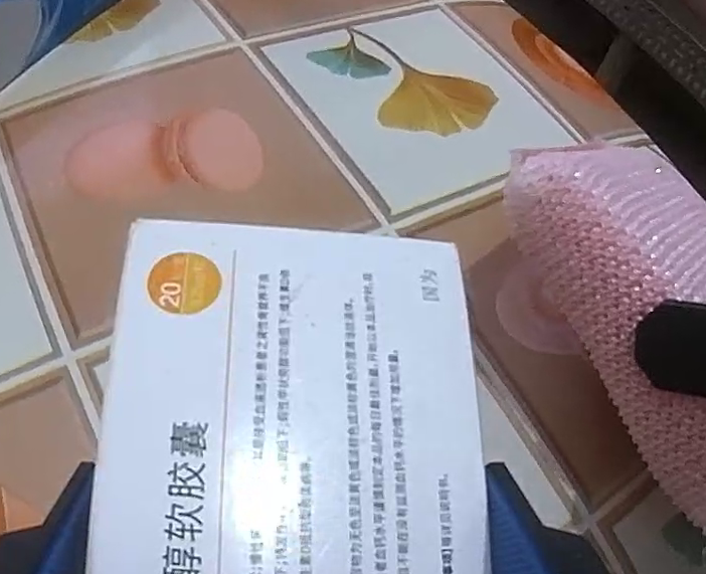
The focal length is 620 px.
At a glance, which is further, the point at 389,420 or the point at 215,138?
the point at 215,138

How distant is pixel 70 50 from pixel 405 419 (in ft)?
0.615

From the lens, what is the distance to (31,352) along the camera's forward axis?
0.465ft

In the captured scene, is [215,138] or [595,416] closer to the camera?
[595,416]

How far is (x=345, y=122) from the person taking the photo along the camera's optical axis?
0.205m

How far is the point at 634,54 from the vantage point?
667mm

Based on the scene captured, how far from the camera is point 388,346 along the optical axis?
0.390 feet

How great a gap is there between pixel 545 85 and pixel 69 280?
0.198 m

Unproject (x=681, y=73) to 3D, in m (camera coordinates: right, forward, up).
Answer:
(0.373, 0.597, 0.240)

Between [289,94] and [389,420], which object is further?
[289,94]

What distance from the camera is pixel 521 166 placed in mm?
130

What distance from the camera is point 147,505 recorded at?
9.3 cm

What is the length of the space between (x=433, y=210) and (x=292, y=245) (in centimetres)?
7.6

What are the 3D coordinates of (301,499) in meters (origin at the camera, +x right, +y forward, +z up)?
(-0.008, 0.100, -0.036)

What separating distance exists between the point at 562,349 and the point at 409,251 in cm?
6.7

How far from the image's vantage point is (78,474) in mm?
98

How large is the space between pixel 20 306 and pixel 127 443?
74 mm

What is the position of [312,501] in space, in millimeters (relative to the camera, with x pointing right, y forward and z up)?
(-6, 100, -36)

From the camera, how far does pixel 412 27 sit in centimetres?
24.6

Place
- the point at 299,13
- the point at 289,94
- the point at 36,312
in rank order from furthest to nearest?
1. the point at 299,13
2. the point at 289,94
3. the point at 36,312

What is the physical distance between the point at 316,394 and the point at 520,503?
42mm

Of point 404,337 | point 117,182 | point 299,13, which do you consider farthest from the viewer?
point 299,13

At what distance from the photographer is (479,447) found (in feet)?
0.368
